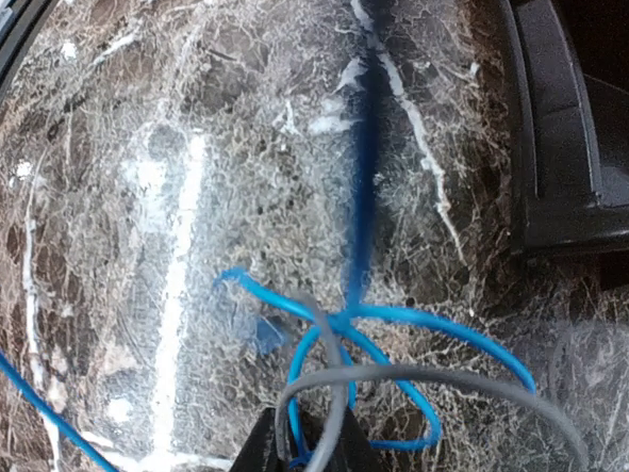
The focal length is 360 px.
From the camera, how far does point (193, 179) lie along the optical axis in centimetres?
12.9

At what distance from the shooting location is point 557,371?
105 millimetres

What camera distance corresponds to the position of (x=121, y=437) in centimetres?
10.3

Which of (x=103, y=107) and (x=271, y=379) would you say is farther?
(x=103, y=107)

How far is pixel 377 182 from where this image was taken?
126mm

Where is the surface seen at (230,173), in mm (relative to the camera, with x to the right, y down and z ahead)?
(-31, -23, 129)

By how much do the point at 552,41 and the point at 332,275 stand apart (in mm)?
113

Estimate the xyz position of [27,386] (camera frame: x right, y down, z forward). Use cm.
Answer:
(-11.6, 6.1, 10.7)

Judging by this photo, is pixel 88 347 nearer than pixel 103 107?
Yes

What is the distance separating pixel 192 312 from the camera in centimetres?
11.5

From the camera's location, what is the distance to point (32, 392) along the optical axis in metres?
0.106

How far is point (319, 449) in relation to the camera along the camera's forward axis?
0.069m

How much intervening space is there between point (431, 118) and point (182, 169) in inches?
3.86

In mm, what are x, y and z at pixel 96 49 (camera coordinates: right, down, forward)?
(-117, -101, 155)

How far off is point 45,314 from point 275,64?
0.463ft

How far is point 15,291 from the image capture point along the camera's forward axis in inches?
4.66

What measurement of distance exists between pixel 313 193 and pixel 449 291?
57mm

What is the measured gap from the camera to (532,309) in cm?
11.2

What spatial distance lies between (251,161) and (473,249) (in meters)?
0.085

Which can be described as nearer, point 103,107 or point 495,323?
point 495,323

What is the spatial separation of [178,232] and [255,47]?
89 mm
